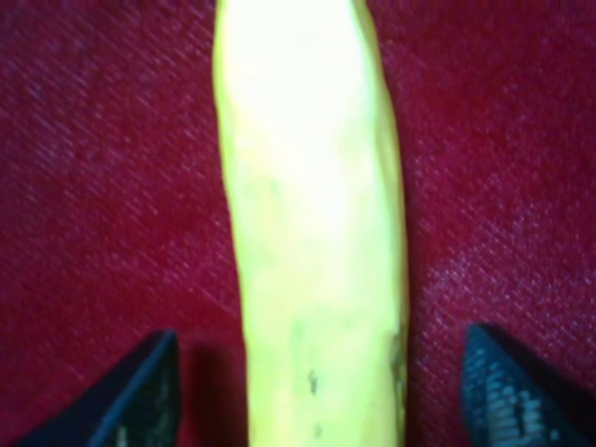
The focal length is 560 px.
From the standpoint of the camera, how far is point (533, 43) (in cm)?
12.1

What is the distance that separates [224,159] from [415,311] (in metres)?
0.060

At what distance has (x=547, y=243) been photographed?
127mm

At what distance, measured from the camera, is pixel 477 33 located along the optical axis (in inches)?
4.79

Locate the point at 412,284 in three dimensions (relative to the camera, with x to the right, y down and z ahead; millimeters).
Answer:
(27, 13, 131)

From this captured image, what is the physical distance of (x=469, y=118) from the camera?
0.408ft

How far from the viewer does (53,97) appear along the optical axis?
13.2 cm

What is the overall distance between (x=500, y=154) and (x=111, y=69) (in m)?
0.090

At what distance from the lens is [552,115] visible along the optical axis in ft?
0.404

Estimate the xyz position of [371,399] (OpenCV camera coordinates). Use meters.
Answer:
(0.013, 0.031, 0.101)

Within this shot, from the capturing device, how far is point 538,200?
4.96 inches

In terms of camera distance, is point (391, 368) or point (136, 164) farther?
point (136, 164)

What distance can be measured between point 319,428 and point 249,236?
0.037 m

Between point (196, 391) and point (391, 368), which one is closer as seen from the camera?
point (391, 368)

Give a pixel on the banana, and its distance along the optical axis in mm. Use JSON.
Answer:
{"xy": [317, 234], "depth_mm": 98}

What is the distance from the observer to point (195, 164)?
0.132m

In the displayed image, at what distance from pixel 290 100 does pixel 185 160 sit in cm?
4.4
